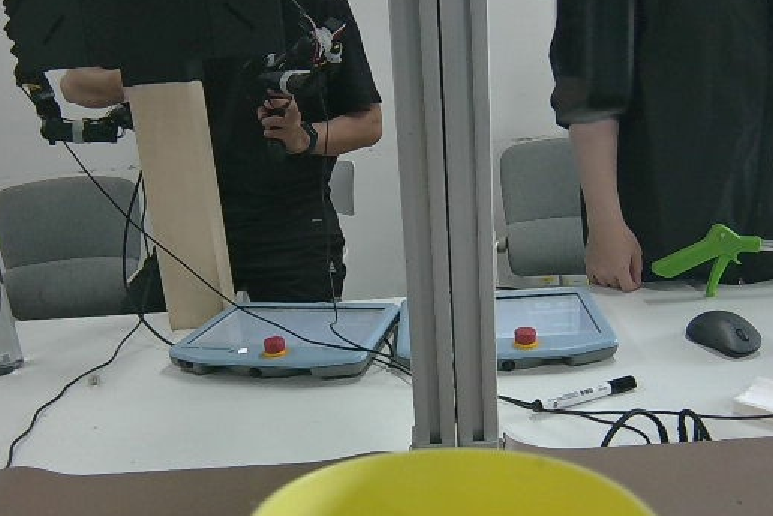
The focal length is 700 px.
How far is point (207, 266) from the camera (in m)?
1.15
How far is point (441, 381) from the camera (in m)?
0.51
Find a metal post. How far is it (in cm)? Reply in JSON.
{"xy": [439, 174], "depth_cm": 46.0}
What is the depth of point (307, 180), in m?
1.45
